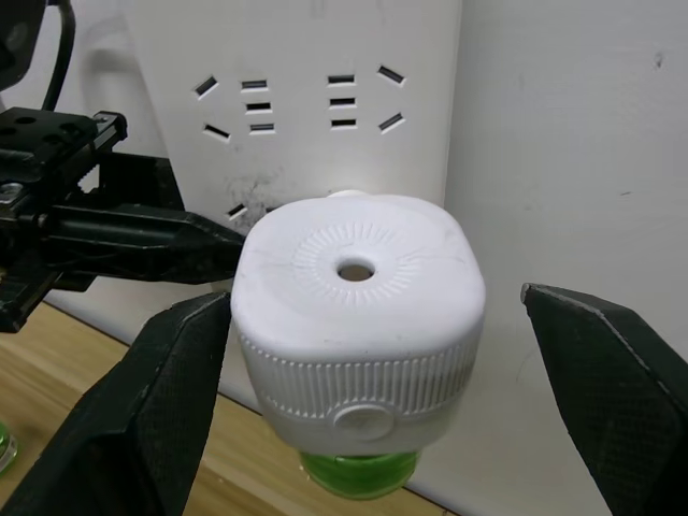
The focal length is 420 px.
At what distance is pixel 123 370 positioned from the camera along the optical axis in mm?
65

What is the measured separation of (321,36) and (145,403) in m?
0.09

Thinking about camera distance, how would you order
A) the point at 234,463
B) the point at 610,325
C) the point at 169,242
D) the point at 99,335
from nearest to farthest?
1. the point at 610,325
2. the point at 169,242
3. the point at 234,463
4. the point at 99,335

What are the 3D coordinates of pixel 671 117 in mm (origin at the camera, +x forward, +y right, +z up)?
(130, 102, 44)

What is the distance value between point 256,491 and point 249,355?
0.902ft

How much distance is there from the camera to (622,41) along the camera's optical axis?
124 millimetres

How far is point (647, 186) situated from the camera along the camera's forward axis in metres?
0.14

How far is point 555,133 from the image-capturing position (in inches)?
5.70

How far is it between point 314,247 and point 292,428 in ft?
0.13

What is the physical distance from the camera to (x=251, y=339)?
83 millimetres

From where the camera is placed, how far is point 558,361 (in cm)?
8.8

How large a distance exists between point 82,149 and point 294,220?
3.29 inches

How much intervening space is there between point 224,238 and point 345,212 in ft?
0.14

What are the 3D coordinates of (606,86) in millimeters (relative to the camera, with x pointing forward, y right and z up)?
(132, 83, 54)

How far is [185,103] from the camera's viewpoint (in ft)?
0.37

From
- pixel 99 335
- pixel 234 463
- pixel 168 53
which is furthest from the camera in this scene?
pixel 99 335

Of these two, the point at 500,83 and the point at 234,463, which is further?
the point at 234,463

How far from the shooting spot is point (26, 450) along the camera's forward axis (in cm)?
32.3

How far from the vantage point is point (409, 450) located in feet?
0.32

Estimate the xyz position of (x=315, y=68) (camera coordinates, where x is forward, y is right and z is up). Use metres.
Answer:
(0.106, -0.008, 0.048)

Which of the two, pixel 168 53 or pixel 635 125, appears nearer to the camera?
pixel 168 53

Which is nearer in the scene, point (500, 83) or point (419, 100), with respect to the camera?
point (419, 100)

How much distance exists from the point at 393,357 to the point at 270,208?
0.07 metres
